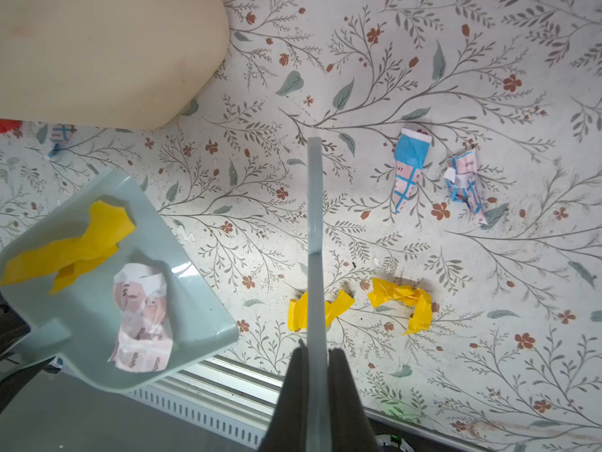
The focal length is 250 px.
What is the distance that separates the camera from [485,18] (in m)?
0.216

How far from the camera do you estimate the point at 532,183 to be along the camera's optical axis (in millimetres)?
230

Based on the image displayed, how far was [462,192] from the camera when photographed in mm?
246

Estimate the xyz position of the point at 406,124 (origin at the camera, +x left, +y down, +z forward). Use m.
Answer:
(-0.110, -0.099, 0.253)

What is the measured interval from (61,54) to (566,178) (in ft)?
1.380

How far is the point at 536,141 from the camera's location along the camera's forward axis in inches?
8.75

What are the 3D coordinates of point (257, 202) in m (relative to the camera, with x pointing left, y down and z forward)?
(0.053, -0.027, 0.321)

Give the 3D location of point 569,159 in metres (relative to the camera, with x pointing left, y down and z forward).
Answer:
(-0.254, -0.059, 0.217)

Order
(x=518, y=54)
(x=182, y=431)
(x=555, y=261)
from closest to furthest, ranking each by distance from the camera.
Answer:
1. (x=518, y=54)
2. (x=555, y=261)
3. (x=182, y=431)

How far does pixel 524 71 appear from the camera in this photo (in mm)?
215

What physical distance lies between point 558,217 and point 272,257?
30.9cm

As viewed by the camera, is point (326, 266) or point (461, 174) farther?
point (326, 266)

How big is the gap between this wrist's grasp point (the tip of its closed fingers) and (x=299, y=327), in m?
0.242

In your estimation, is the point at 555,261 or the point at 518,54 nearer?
the point at 518,54

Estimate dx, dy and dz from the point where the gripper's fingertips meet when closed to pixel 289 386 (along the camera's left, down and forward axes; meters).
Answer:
(0.010, -0.005, -0.021)

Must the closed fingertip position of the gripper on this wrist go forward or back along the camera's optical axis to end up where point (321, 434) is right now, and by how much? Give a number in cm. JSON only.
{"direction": "back", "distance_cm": 2.6}

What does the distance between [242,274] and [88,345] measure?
6.61 inches

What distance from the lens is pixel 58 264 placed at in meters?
0.165

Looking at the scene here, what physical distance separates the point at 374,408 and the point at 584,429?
227 mm

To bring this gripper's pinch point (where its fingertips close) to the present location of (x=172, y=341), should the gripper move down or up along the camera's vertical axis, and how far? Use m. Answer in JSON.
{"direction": "down", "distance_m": 0.028}

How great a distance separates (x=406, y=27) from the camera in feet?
0.775

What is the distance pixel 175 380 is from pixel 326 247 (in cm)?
32.7

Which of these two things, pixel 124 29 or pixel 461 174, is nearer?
pixel 124 29

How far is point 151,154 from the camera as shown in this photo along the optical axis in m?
0.352

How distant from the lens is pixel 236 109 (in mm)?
305

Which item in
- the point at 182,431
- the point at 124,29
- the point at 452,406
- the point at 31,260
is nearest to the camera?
the point at 31,260

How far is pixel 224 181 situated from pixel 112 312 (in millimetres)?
178
